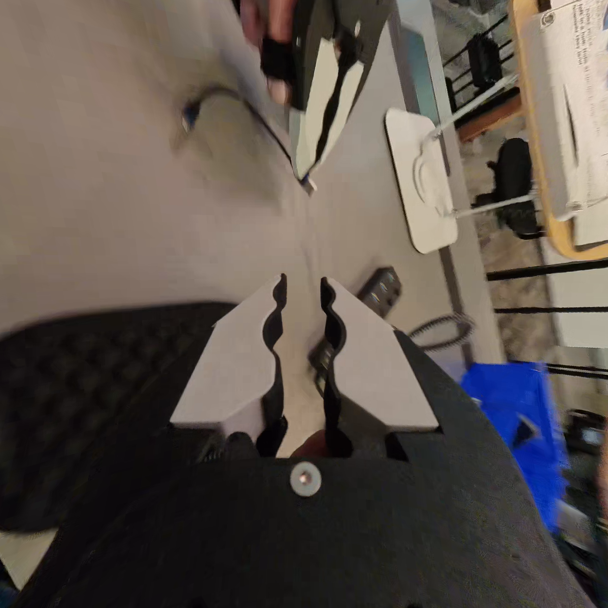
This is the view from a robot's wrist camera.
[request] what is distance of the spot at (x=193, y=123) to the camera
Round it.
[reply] 22 cm
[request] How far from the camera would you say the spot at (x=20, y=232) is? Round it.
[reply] 16 cm
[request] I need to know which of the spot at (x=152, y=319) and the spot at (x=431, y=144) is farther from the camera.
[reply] the spot at (x=431, y=144)
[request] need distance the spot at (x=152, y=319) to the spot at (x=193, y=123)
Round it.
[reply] 17 cm
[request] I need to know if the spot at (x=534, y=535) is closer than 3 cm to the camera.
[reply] no
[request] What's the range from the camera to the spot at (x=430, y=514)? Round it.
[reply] 5 cm
